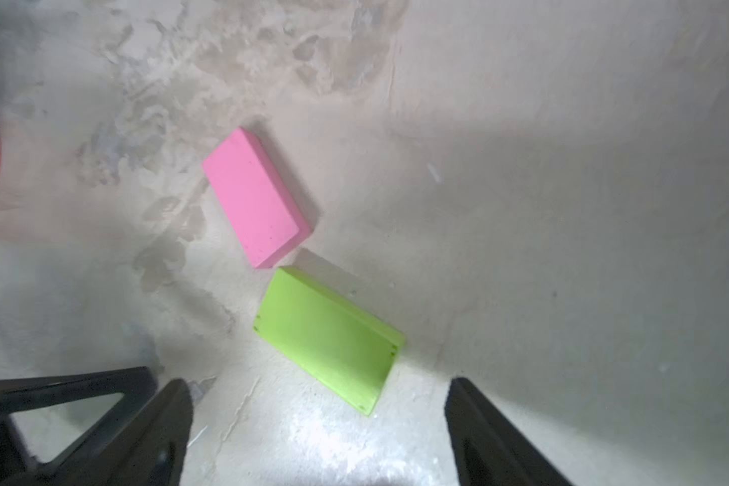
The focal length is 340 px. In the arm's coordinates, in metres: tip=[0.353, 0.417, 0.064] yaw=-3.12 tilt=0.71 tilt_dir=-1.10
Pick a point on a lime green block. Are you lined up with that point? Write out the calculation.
Lime green block: pixel (330, 336)
Spot straight below the gripper: (357, 366)
Error right in the image ≈ -0.012 m
Error up in the image ≈ 0.009 m
Image right, in the arm's axes = (cos(yaw), sin(yaw)) = (cos(-3.12), sin(-3.12)) = (-1.000, -0.022)
Image up, in the arm's axes = (-sin(yaw), cos(yaw)) = (0.022, -1.000)
Move = error right × image right + error up × image up = -0.012 × (-1.000, -0.022) + 0.009 × (0.022, -1.000) = (0.012, -0.009) m
New position = tip + move = (0.353, 0.417) + (0.012, -0.009) = (0.365, 0.408) m
Length of the move = √(0.012² + (-0.009)²) = 0.015 m
Lined up (within 0.02 m)? 0.015 < 0.02, so yes
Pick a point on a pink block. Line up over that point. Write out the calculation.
Pink block: pixel (257, 196)
Spot straight below the gripper: (357, 366)
Error right in the image ≈ -0.048 m
Error up in the image ≈ 0.066 m
Image right, in the arm's axes = (cos(yaw), sin(yaw)) = (cos(-3.12), sin(-3.12)) = (-1.000, -0.022)
Image up, in the arm's axes = (-sin(yaw), cos(yaw)) = (0.022, -1.000)
Move = error right × image right + error up × image up = -0.048 × (-1.000, -0.022) + 0.066 × (0.022, -1.000) = (0.049, -0.065) m
New position = tip + move = (0.353, 0.417) + (0.049, -0.065) = (0.402, 0.352) m
Length of the move = √(0.049² + (-0.065)²) = 0.081 m
Lined up before moving (within 0.02 m)? 0.081 ≥ 0.02, so no
